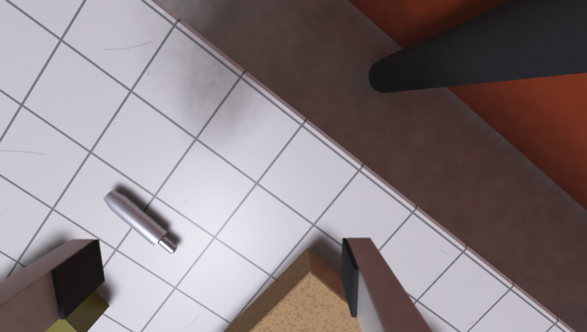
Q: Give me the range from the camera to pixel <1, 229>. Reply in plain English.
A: Estimated at 180 mm.
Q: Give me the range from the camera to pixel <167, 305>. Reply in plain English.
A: Estimated at 192 mm.
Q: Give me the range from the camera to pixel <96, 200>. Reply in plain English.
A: Estimated at 177 mm.
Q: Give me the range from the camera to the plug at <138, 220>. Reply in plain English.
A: Estimated at 170 mm.
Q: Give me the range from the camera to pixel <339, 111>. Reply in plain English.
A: Estimated at 847 mm.
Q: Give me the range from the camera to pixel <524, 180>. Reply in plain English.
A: Estimated at 899 mm.
